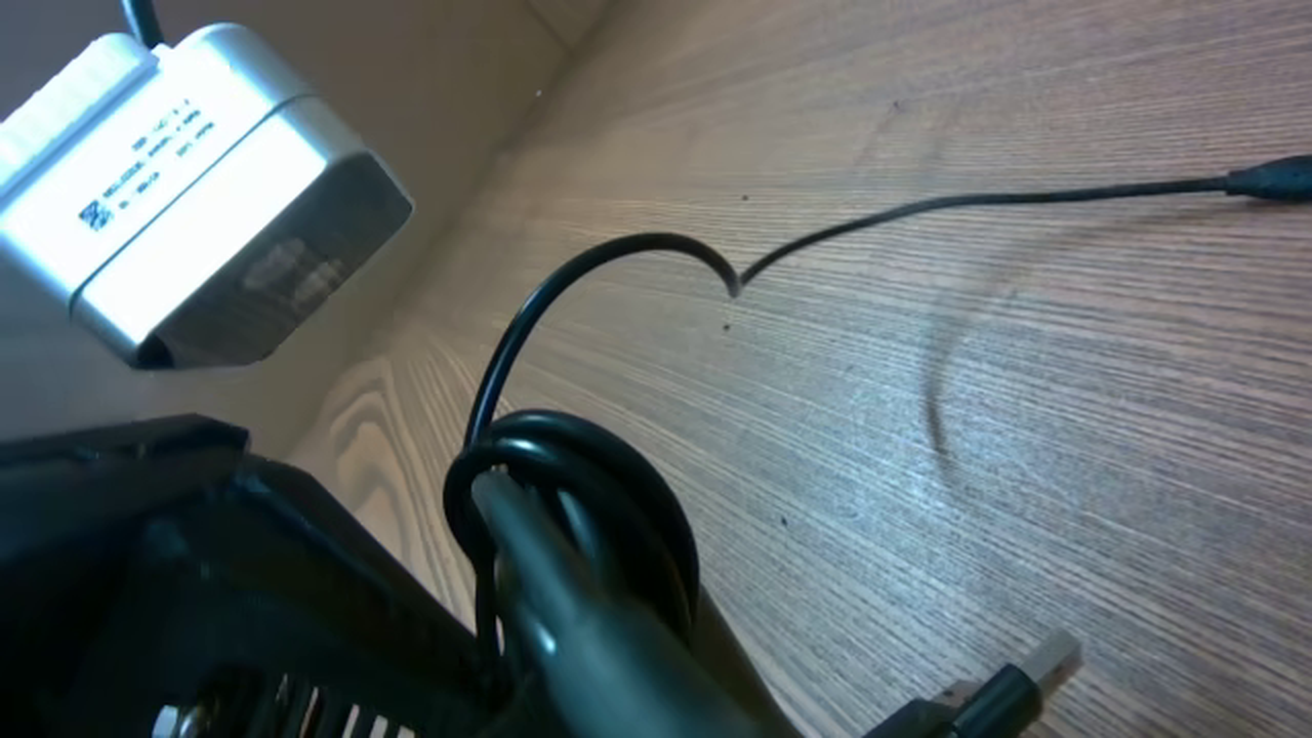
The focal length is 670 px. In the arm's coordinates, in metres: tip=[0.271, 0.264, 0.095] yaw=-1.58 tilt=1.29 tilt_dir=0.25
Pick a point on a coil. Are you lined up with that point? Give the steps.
Coil: at (595, 482)
Where the gripper would land if lowered straight down: (647, 611)
Gap right in the picture ≈ 0.002 m
Gap up in the picture ≈ 0.015 m
Picture right, in the arm's axes = (cos(yaw), sin(yaw)) = (cos(-1.58), sin(-1.58)) = (-0.009, -1.000)
Picture up, in the arm's axes = (-sin(yaw), cos(yaw)) = (1.000, -0.009)
Move = gap right × picture right + gap up × picture up = 0.002 × (-0.009, -1.000) + 0.015 × (1.000, -0.009) = (0.015, -0.002) m
Goal = tip + move = (0.271, 0.264) + (0.015, -0.002) = (0.286, 0.262) m
Length of the move = √(0.015² + (-0.002)²) = 0.015 m
Lined up (within 0.02 m)? 0.015 < 0.02, so yes
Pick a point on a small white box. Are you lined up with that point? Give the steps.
Small white box: at (195, 195)
Where the gripper would land if lowered straight down: (647, 611)
Gap right in the picture ≈ -0.015 m
Gap up in the picture ≈ 0.037 m
Picture right, in the arm's axes = (cos(yaw), sin(yaw)) = (cos(-1.58), sin(-1.58)) = (-0.009, -1.000)
Picture up, in the arm's axes = (-sin(yaw), cos(yaw)) = (1.000, -0.009)
Move = gap right × picture right + gap up × picture up = -0.015 × (-0.009, -1.000) + 0.037 × (1.000, -0.009) = (0.037, 0.015) m
Goal = tip + move = (0.271, 0.264) + (0.037, 0.015) = (0.308, 0.279) m
Length of the move = √(0.037² + 0.015²) = 0.040 m
Lined up (within 0.02 m)? 0.040 ≥ 0.02, so no
